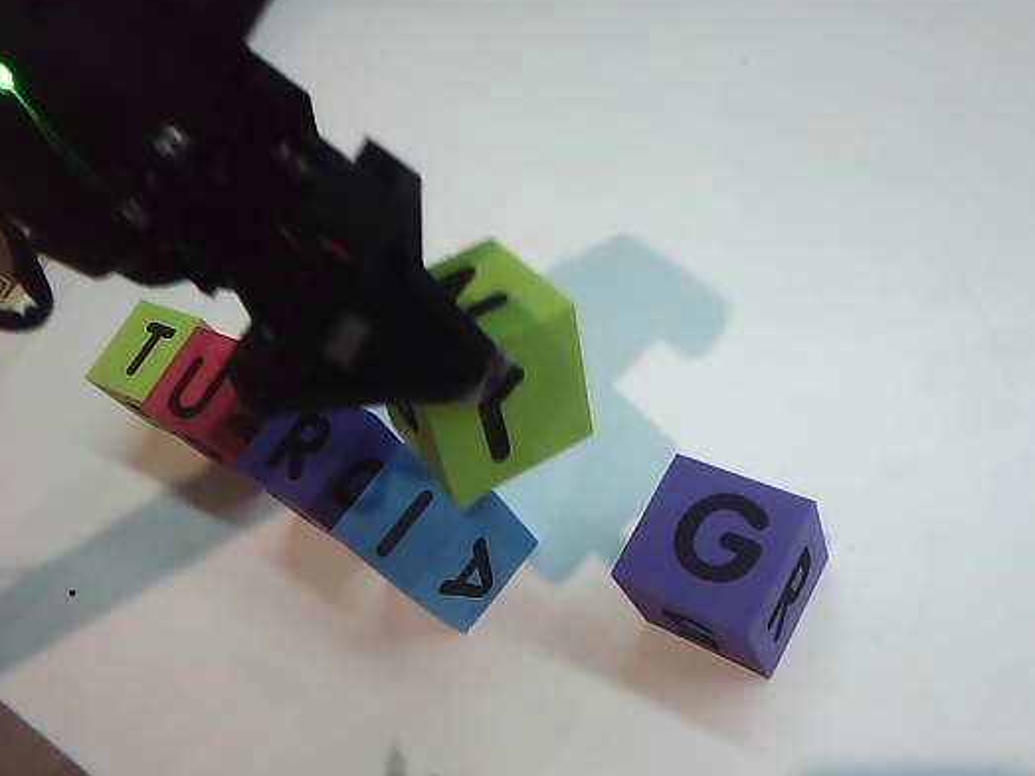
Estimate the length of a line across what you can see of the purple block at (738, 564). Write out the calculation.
Physical size ~ 6.4 cm
Endpoints: (641, 518), (808, 597)
Apparent size = sqrt((808 - 641)**2 + (597 - 518)**2) = 185 px
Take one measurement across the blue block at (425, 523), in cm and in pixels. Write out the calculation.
Physical size ~ 6.9 cm
Endpoints: (373, 481), (503, 585)
Apparent size = sqrt((503 - 373)**2 + (585 - 481)**2) = 166 px
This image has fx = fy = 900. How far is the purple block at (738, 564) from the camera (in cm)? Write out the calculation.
Depth = focal length * physical size / apparent size = 900 * 6.4 / 185 = 31.1 cm
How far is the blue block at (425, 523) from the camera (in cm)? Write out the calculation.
Depth = focal length * physical size / apparent size = 900 * 6.9 / 166 = 37.4 cm
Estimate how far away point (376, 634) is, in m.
0.389
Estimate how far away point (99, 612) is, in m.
0.454
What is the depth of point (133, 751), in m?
0.408
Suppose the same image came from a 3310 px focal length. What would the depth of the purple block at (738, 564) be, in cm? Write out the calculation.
Depth = focal length * physical size / apparent size = 3310 * 6.4 / 185 = 114.5 cm
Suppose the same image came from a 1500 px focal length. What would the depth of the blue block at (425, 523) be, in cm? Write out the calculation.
Depth = focal length * physical size / apparent size = 1500 * 6.9 / 166 = 62.3 cm
